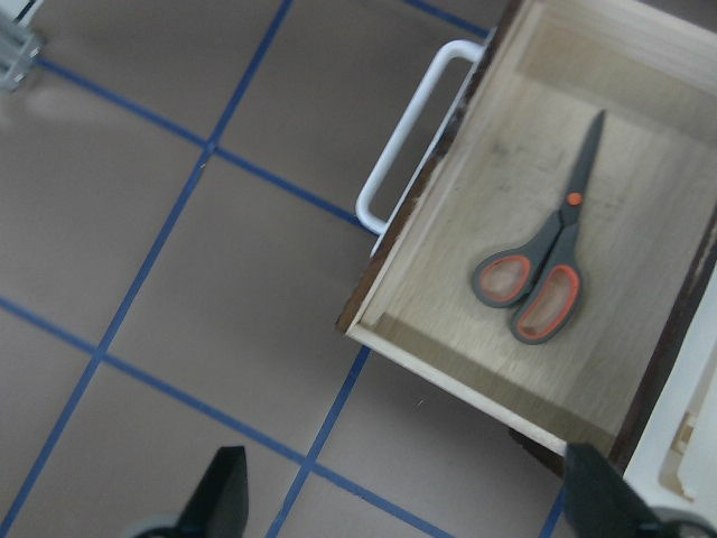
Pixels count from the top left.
In terms of distance from the camera, does the spot at pixel [545, 489] exceed the spot at pixel [679, 193]? True or false? -> true
what is distance between the spot at pixel [679, 193] and the spot at pixel [270, 331] -> Looks like 38.6 cm.
Estimate the camera's range to the spot at pixel [105, 315]. -> About 53.2 cm.
How far off is the spot at pixel [392, 129] from whoever took this picture? -> I'd estimate 54.7 cm.
What's the range from the camera to the spot at pixel [334, 433]? -> Around 52.0 cm.
camera to the spot at pixel [270, 331] distance pls -> 52.9 cm from the camera.
